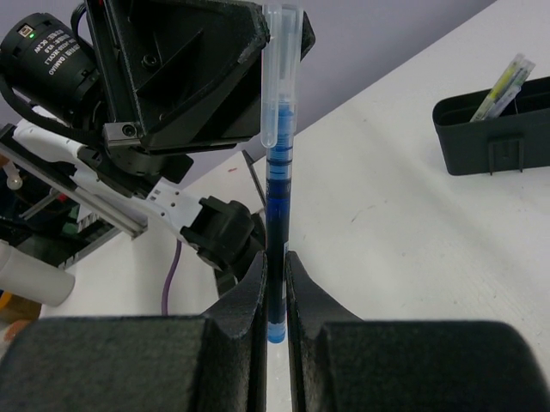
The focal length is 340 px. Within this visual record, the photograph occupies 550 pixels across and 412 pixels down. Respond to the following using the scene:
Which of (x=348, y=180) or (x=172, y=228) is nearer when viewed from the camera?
(x=172, y=228)

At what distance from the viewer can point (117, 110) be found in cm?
16.3

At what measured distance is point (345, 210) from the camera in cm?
53.0

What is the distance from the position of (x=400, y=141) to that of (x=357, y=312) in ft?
0.95

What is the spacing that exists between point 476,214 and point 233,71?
0.41 meters

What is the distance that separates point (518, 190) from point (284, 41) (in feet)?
1.42

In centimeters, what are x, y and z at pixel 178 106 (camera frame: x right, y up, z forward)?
(-4.8, 4.8, 15.5)

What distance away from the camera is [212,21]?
0.12m

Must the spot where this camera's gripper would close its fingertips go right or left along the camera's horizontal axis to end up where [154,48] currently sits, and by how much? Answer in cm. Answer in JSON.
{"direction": "left", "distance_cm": 5.9}

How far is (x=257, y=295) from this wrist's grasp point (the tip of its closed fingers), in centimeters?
5.2

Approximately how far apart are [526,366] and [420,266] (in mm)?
426

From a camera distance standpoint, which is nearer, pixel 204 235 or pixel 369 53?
pixel 204 235

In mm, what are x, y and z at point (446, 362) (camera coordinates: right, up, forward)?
(15, -14, 31)

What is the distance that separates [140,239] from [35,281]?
0.23 meters

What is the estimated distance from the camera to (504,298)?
0.36 meters

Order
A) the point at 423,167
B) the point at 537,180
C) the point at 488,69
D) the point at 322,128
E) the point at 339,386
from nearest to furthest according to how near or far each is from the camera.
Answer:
the point at 339,386 < the point at 537,180 < the point at 423,167 < the point at 488,69 < the point at 322,128

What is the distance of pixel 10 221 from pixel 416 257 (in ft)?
5.47

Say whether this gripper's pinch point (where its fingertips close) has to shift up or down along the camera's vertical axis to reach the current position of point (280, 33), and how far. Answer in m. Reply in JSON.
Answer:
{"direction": "up", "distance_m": 0.072}

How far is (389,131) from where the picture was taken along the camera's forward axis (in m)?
0.57

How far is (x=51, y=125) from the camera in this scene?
0.774 ft

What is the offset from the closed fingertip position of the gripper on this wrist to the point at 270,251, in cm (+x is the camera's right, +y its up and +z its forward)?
(-0.3, 0.2, -1.4)

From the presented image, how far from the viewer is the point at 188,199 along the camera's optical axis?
0.45m

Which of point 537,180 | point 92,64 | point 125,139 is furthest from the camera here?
point 537,180

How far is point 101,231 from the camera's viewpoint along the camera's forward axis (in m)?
1.02

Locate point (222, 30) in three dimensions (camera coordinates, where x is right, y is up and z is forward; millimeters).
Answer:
(-21, 65, 120)

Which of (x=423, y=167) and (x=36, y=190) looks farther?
(x=36, y=190)

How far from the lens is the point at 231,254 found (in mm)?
443
